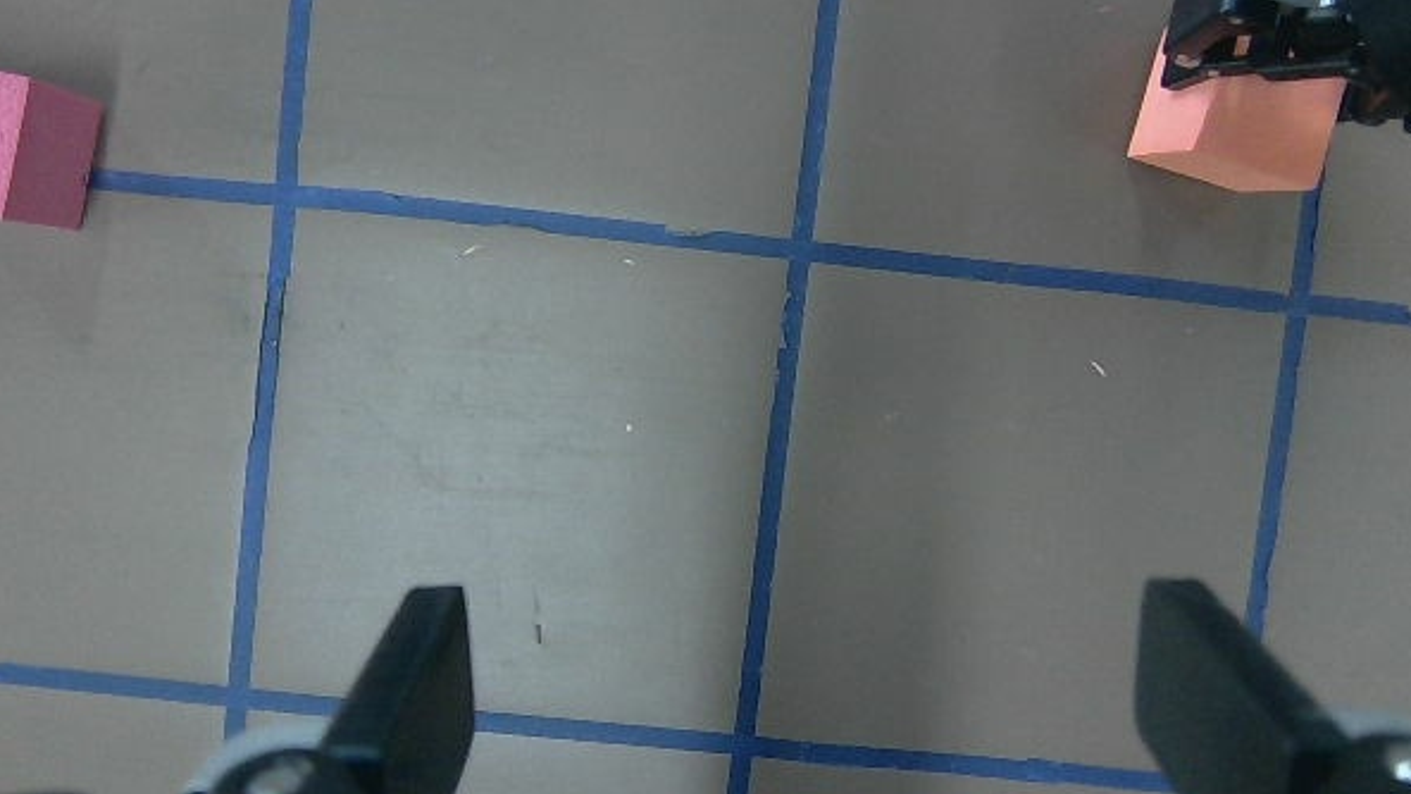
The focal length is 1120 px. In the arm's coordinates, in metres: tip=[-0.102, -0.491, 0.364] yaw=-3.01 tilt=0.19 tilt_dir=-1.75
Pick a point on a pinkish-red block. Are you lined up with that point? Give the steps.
Pinkish-red block: pixel (17, 134)
Spot straight below the gripper: (721, 396)
Error right in the image ~ -0.286 m
Error up in the image ~ 0.115 m
Image right, in the arm's axes = (cos(yaw), sin(yaw)) = (cos(-3.01), sin(-3.01)) = (-0.991, -0.131)
Image up, in the arm's axes = (-sin(yaw), cos(yaw)) = (0.131, -0.991)
Move = error right * image right + error up * image up = -0.286 * (-0.991, -0.131) + 0.115 * (0.131, -0.991) = (0.298, -0.076) m
Target = tip + move = (-0.102, -0.491) + (0.298, -0.076) = (0.196, -0.567) m
Length of the move = sqrt(0.298**2 + (-0.076)**2) = 0.308 m
Lined up (within 0.02 m)? 0.308 >= 0.02, so no
